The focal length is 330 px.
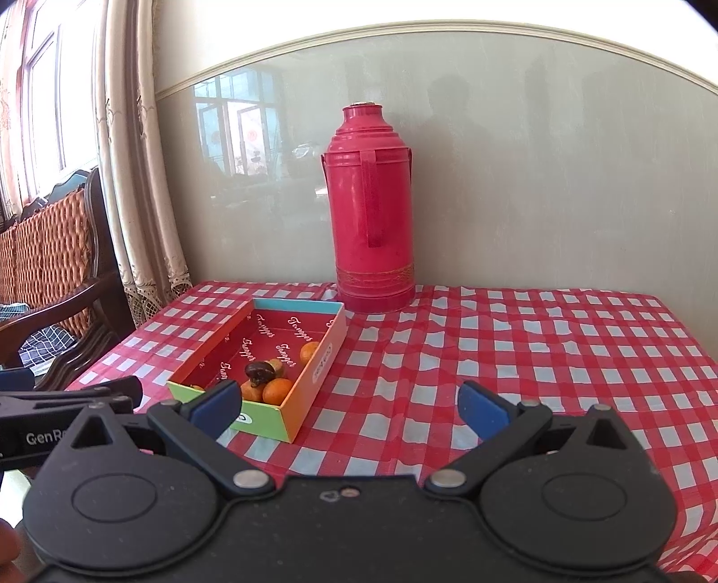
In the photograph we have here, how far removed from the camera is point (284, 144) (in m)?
0.654

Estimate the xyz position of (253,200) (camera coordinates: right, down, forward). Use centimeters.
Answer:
(-22.6, -24.2, 72.9)

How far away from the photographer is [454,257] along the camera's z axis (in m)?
0.661

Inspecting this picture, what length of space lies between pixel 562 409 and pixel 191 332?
0.612 metres

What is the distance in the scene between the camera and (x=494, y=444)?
6.7 centimetres

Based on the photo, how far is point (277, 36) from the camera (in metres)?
0.542

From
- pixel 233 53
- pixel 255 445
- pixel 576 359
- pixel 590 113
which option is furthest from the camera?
pixel 233 53

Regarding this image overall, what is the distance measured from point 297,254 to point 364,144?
0.347m

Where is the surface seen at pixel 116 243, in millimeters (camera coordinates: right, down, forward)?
(-609, -158, 703)

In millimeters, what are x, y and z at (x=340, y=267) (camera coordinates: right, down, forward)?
(-19, -66, 596)

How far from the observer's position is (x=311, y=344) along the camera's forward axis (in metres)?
0.455

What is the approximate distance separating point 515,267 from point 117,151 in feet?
3.137

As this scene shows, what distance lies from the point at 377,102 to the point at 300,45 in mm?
219

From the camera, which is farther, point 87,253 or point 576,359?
point 87,253

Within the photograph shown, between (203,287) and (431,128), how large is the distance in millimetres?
637

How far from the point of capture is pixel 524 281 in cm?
63.6

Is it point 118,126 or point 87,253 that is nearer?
point 118,126

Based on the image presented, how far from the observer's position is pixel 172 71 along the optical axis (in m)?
0.626

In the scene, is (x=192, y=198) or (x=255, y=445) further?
(x=192, y=198)

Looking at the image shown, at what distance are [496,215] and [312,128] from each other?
414mm

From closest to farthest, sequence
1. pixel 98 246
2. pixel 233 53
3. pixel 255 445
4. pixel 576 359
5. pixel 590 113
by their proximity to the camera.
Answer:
1. pixel 255 445
2. pixel 576 359
3. pixel 590 113
4. pixel 233 53
5. pixel 98 246

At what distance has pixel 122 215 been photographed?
2.188ft

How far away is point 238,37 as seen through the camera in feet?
1.824
